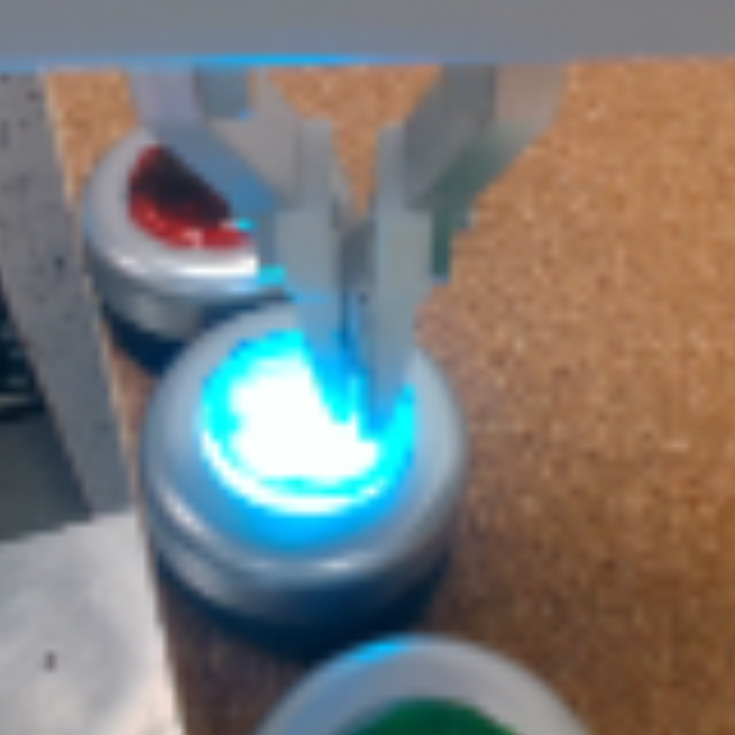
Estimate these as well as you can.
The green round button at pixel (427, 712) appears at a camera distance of 6.4 inches.
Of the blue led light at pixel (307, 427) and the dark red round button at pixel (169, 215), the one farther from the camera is the dark red round button.
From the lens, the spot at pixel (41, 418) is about 62.3 inches away.
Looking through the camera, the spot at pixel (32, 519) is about 58.1 inches away.
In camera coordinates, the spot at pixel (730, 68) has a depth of 12.7 inches.
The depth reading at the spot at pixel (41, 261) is 41.7 inches.
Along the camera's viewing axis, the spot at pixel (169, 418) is 7.7 inches out.
